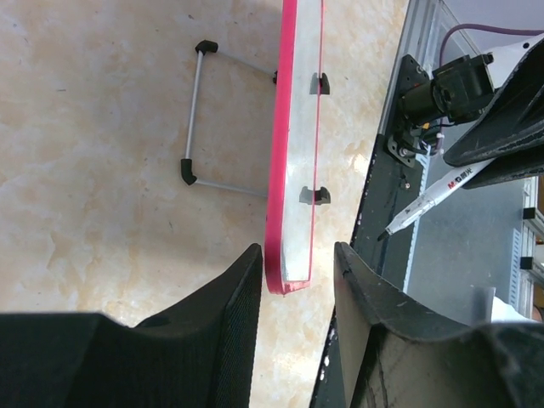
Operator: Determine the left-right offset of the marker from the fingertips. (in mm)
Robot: Approximately 77mm to the right.
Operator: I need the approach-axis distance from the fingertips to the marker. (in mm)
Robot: 51mm or so.
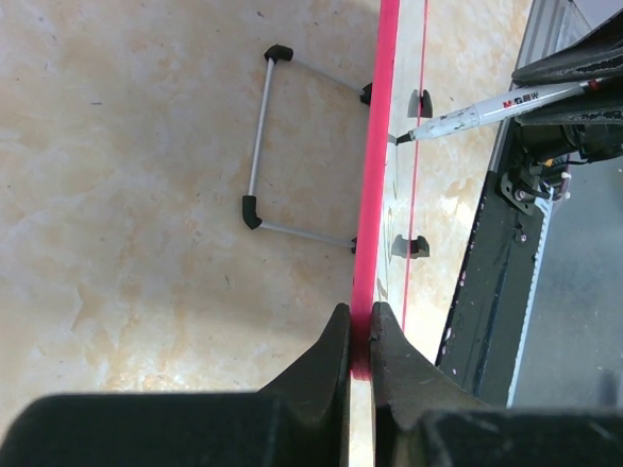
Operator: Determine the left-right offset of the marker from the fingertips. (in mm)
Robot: Approximately 65mm to the right.
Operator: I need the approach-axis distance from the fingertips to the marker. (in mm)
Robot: 88mm or so.
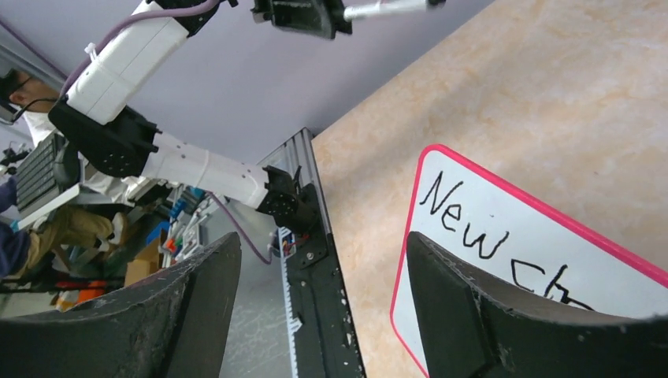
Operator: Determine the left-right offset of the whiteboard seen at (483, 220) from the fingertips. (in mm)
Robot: Approximately 129mm to the right.
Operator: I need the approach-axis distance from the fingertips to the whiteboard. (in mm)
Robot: 85mm or so.
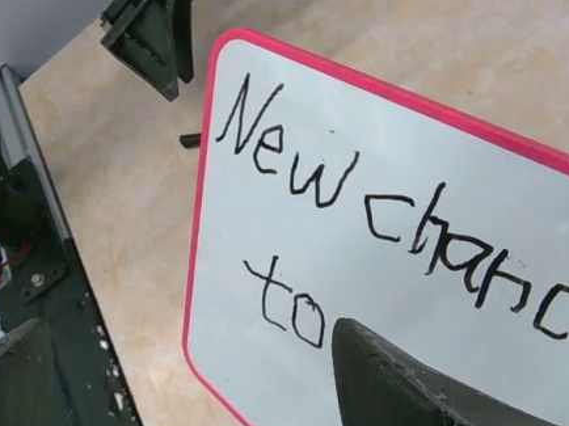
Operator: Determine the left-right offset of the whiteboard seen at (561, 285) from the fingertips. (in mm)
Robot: Approximately 142mm to the right.
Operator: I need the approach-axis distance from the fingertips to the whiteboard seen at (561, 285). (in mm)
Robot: 51mm or so.
